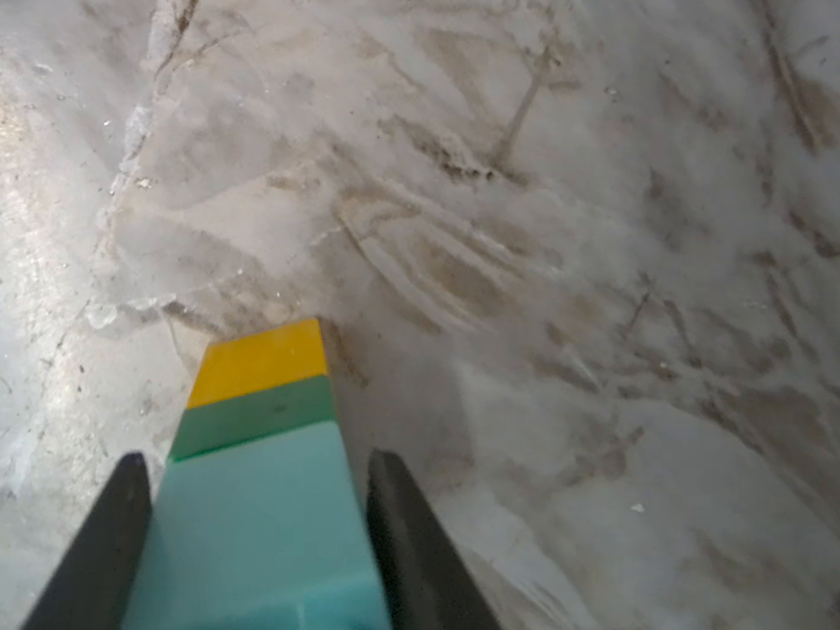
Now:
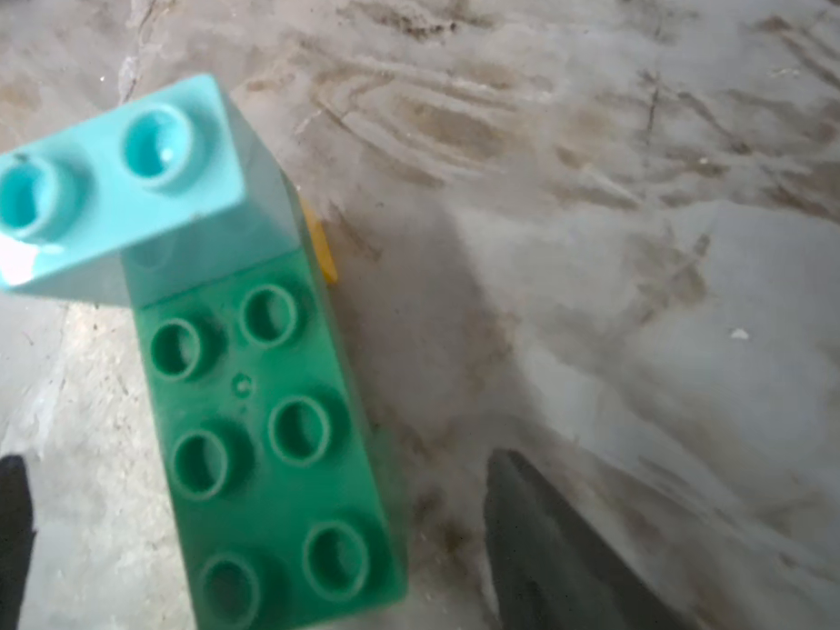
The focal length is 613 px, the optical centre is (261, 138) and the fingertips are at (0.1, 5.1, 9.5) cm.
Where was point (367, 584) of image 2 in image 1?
out of view
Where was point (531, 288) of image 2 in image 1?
[490, 440]
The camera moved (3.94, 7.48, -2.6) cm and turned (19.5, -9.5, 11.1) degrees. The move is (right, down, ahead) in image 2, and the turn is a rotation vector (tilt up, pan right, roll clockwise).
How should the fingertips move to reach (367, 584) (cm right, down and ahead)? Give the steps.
Same point in image 1: out of view, so can't triangulate
Estimated depth ~ 9.0 cm
Right of the camera ~ 1.6 cm
Down from the camera ~ 6.1 cm
Offset = (right, down, depth) - fingertips = (1.6, 6.1, 9.0) - (0.1, 5.1, 9.5) = (1.5, 1.0, -0.5) cm
If I closed now, would that point be between the fingertips? yes
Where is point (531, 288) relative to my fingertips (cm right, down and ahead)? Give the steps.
Same point in image 1: (490, 440)
Lens distortion: small
Without the rotation = (490, 440) rotated by (-19.5, 9.5, -11.1) degrees = (807, 732)
Parallax in y = 732 - 288 = 444 px
Pixels from centre = 732 - 138 = 594 px
Depth = (focal length * move down - pixels from centre * move ahead) / parallax = (613 * 7.48 - 594 * (-2.6)) / 444 = (4585.24 - (-1544.4)) / 444 = 6129.64 / 444 = 13.8 cm
Right of the camera ~ 6.1 cm
Down from the camera ~ 3.2 cm
Offset = (right, down, depth) - fingertips = (6.1, 3.2, 13.8) - (0.1, 5.1, 9.5) = (6.0, -1.9, 4.3) cm
If I closed now, would that point be between the fingertips? no
